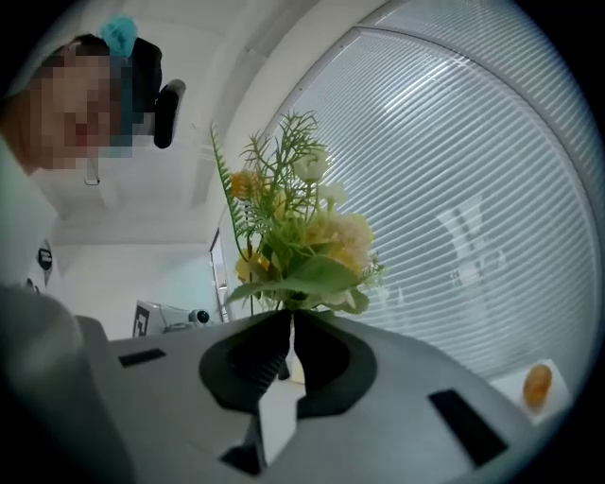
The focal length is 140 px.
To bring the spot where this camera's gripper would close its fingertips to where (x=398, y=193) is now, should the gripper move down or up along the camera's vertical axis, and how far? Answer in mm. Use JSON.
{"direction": "up", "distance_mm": 181}

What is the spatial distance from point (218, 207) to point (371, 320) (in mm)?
1987

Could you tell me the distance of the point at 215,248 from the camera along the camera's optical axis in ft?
6.95

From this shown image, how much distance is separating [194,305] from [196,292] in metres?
0.21

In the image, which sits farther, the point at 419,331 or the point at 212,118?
the point at 212,118

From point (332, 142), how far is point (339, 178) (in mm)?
165

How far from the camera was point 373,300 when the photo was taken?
1.286ft

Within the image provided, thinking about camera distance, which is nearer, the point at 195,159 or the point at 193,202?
the point at 195,159

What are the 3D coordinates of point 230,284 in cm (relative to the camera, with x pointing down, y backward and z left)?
(46.0, -135.5, 72.6)

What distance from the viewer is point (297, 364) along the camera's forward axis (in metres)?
0.52

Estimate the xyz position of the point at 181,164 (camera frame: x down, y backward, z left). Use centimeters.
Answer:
(-111.1, -161.5, 177.9)

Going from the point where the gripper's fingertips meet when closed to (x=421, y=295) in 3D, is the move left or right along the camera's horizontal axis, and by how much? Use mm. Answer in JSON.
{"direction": "right", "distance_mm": 324}

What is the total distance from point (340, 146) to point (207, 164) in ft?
7.69

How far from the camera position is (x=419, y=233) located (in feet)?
1.00

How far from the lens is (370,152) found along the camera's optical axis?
1.283 ft

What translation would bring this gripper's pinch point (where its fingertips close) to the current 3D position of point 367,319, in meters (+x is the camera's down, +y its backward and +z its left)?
(0.203, -0.295, -0.221)

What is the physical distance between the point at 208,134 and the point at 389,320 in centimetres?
246.2

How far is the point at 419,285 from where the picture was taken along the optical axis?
303mm

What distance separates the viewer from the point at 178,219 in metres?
2.31

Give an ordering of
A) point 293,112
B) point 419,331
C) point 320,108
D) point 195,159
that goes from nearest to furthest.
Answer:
point 419,331 < point 320,108 < point 293,112 < point 195,159

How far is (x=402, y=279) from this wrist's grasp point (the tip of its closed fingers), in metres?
0.37

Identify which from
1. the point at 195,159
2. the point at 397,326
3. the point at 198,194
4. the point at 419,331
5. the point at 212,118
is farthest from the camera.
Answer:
the point at 198,194

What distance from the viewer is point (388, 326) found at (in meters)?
0.35

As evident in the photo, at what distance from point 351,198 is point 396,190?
0.480ft

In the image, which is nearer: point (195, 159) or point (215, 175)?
point (195, 159)

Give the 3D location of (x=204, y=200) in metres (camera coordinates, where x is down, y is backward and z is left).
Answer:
(-0.803, -2.594, 1.989)

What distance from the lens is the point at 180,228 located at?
2257 mm
